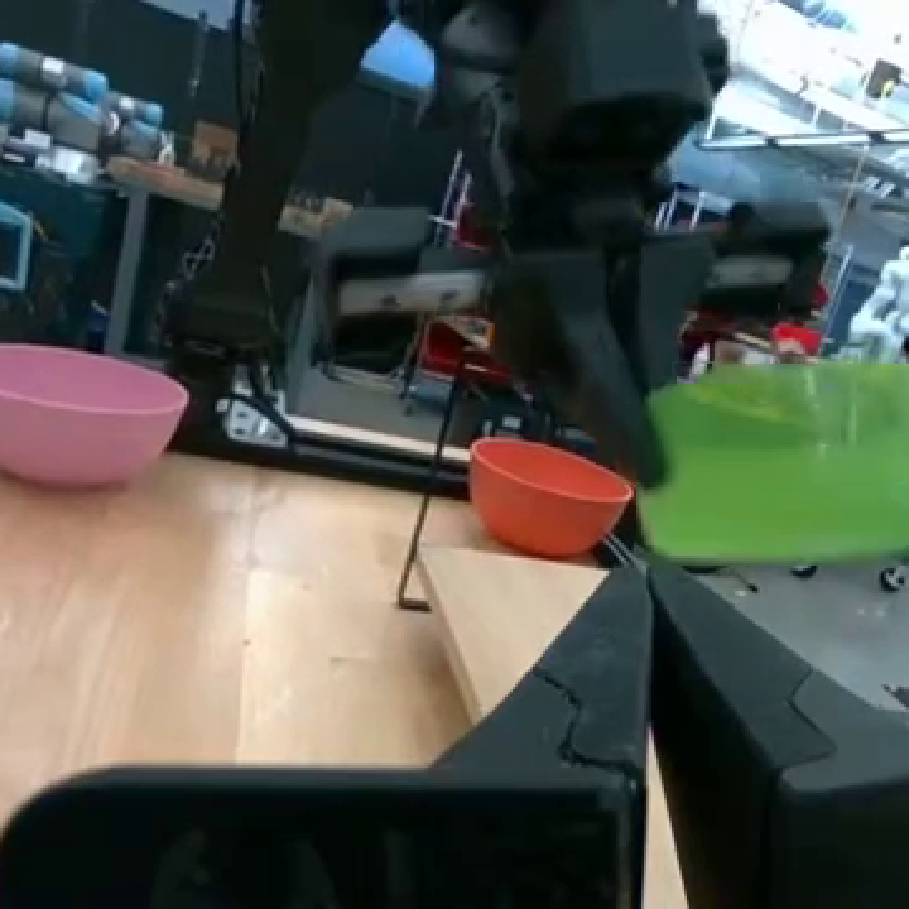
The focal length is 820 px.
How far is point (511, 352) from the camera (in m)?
0.285
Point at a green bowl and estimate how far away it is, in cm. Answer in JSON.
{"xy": [809, 455], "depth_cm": 19.7}
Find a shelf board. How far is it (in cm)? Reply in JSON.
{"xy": [503, 619], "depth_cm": 46.9}
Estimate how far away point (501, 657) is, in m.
0.428
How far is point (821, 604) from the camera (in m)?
3.345
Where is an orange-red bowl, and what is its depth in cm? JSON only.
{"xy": [554, 496], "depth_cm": 66.0}
